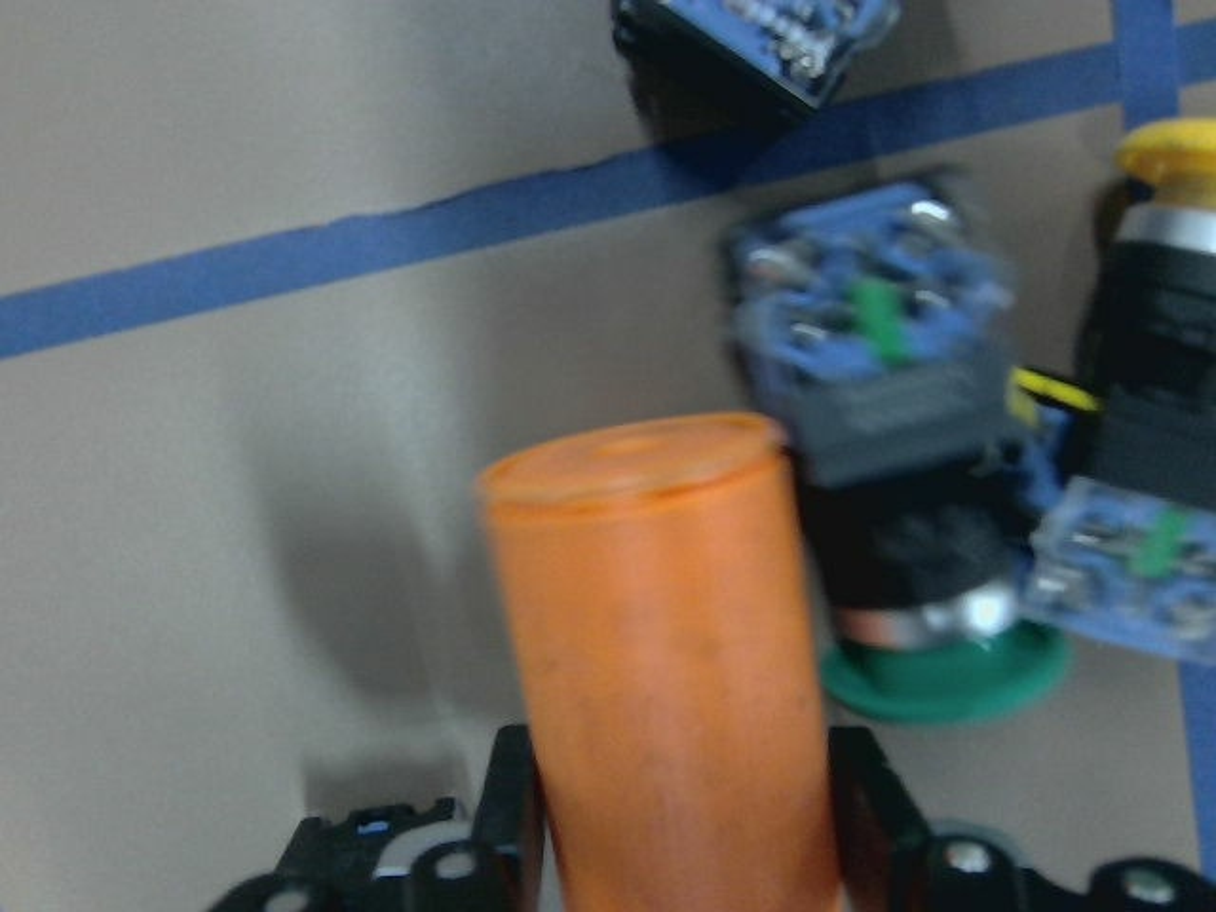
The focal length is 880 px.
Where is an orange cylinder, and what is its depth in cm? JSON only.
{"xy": [648, 546], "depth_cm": 11.9}
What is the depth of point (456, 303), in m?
0.156
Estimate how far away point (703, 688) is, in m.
0.122
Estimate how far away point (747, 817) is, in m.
0.125
